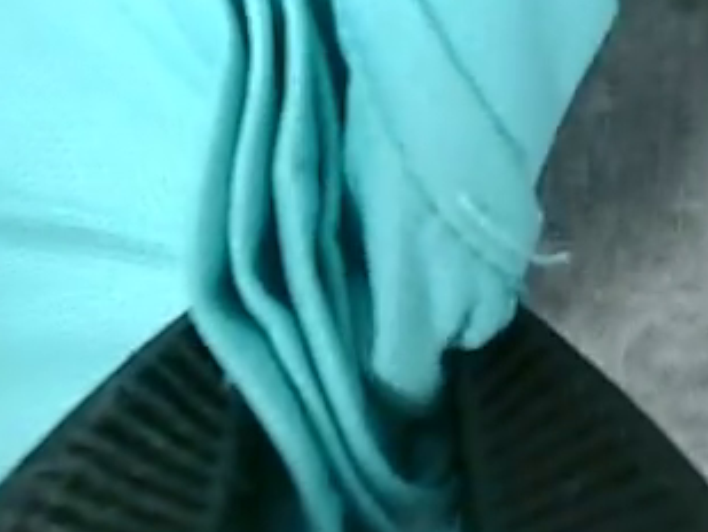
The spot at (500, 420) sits 106 mm from the camera.
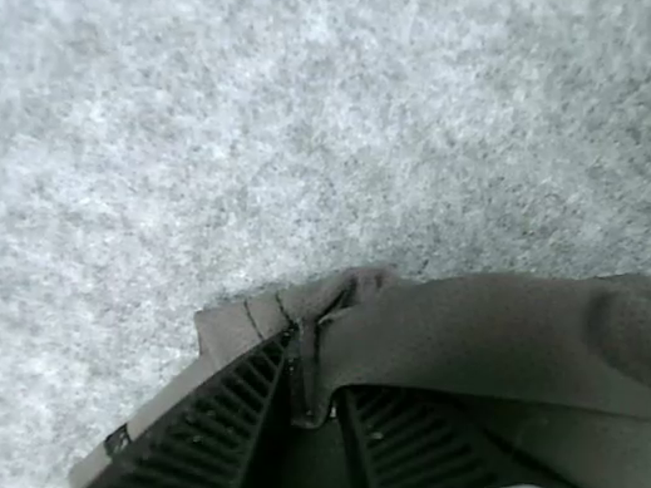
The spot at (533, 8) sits 108 mm from the camera.
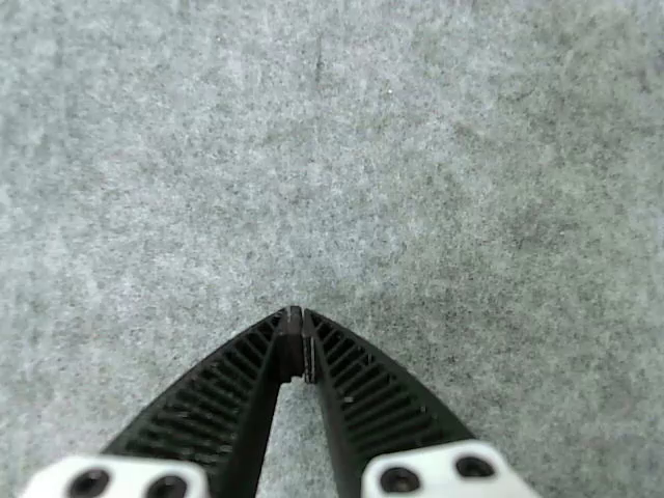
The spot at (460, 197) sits 136 mm from the camera.
